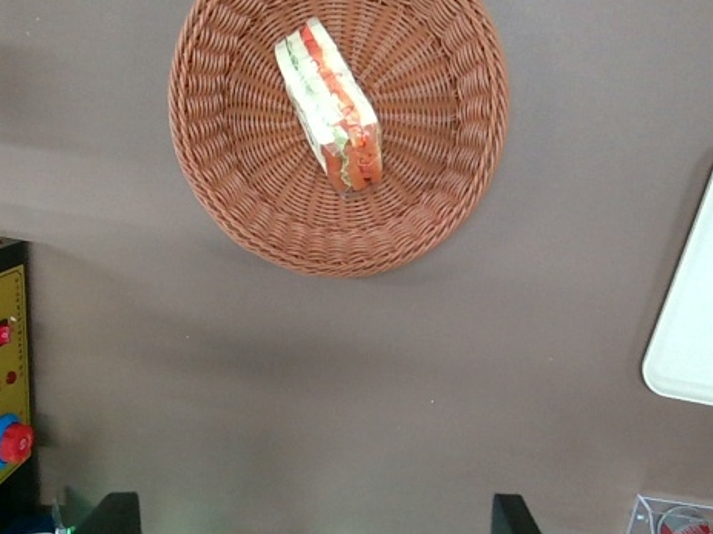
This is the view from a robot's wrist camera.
Along the camera's viewing axis, the spot at (275, 439) is 26.1 inches out.
A string stretched from the spot at (275, 439) to the spot at (114, 499) would measure 21.5 inches.
In the depth comparison of the spot at (268, 470) and the spot at (655, 204), the closer one is the spot at (655, 204).
